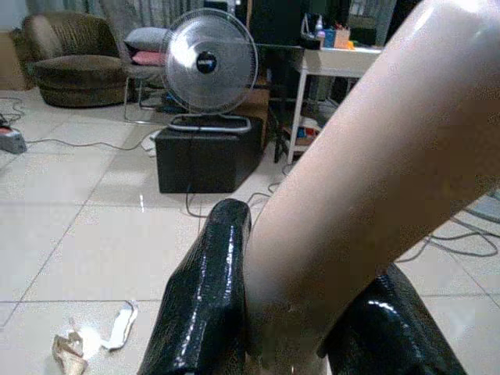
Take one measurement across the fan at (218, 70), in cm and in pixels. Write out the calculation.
Actual size ≈ 38.7 cm
Opposite edges: (164, 70), (256, 70)
Size in pixels = 256 - 164 = 92 px
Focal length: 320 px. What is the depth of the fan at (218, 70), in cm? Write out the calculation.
Distance from the camera = focal length * actual size / size in pixels = 320 * 38.7 / 92 = 134.6 cm
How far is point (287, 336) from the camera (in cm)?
6.3
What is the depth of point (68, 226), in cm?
123.0
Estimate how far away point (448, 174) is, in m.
0.057
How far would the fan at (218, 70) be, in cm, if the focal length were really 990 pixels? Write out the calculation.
Distance from the camera = focal length * actual size / size in pixels = 990 * 38.7 / 92 = 416.4 cm
